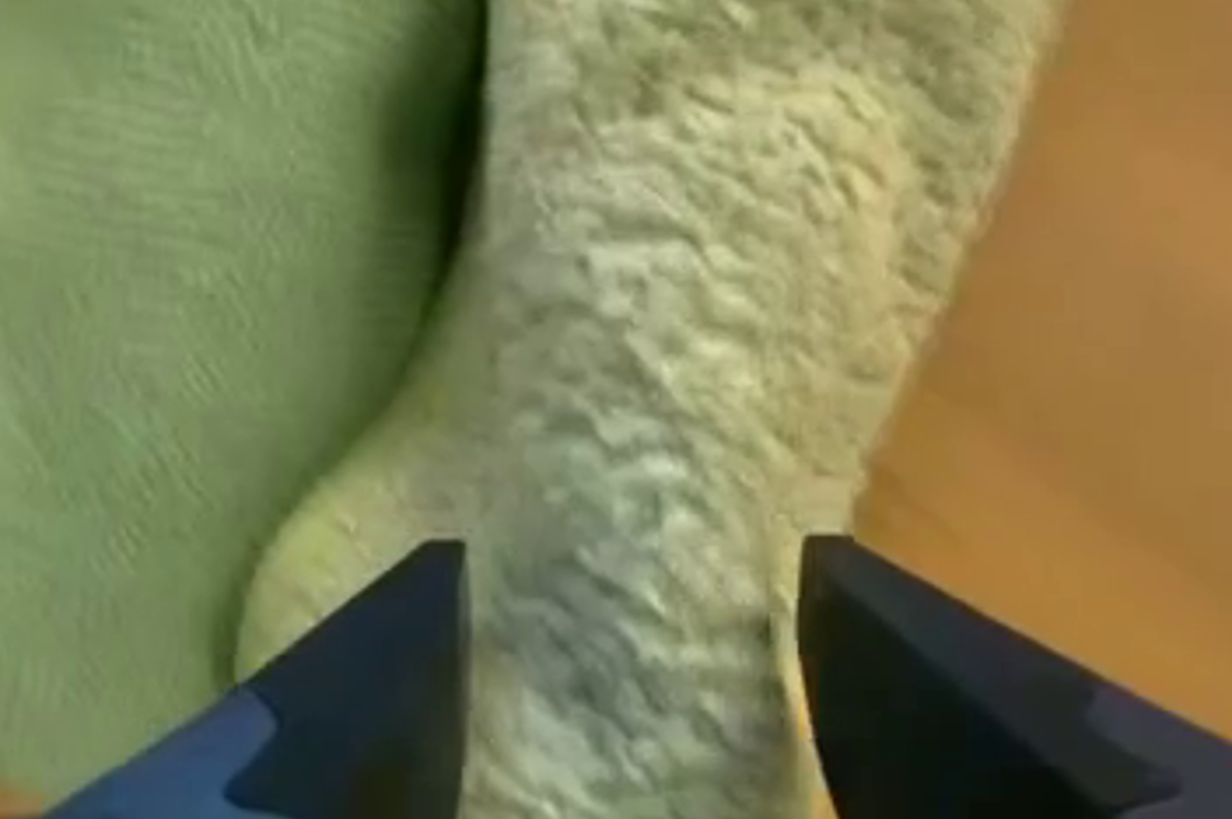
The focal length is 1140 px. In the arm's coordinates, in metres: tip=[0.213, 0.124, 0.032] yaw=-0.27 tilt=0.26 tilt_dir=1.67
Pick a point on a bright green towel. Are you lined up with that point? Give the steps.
Bright green towel: at (152, 253)
Going straight down, the gripper lands at: (632, 585)
Error right in the picture ~ -0.056 m
Error up in the picture ~ 0.031 m
Picture right, in the arm's axes = (cos(yaw), sin(yaw)) = (cos(-0.27), sin(-0.27)) = (0.964, -0.267)
Picture up, in the arm's axes = (-sin(yaw), cos(yaw)) = (0.267, 0.964)
Move = error right * picture right + error up * picture up = -0.056 * (0.964, -0.267) + 0.031 * (0.267, 0.964) = (-0.046, 0.045) m
New position = tip + move = (0.213, 0.124) + (-0.046, 0.045) = (0.167, 0.169) m
Length of the move = sqrt((-0.046)**2 + 0.045**2) = 0.064 m
Lined up (within 0.02 m)? 0.064 >= 0.02, so no
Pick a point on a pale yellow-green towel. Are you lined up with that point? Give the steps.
Pale yellow-green towel: at (747, 285)
Going straight down, the gripper lands at: (632, 585)
Error right in the picture ~ 0.010 m
Error up in the picture ~ 0.029 m
Picture right, in the arm's axes = (cos(yaw), sin(yaw)) = (cos(-0.27), sin(-0.27)) = (0.964, -0.267)
Picture up, in the arm's axes = (-sin(yaw), cos(yaw)) = (0.267, 0.964)
Move = error right * picture right + error up * picture up = 0.010 * (0.964, -0.267) + 0.029 * (0.267, 0.964) = (0.017, 0.025) m
New position = tip + move = (0.213, 0.124) + (0.017, 0.025) = (0.230, 0.149) m
Length of the move = sqrt(0.017**2 + 0.025**2) = 0.030 m
Lined up (within 0.02 m)? 0.030 >= 0.02, so no
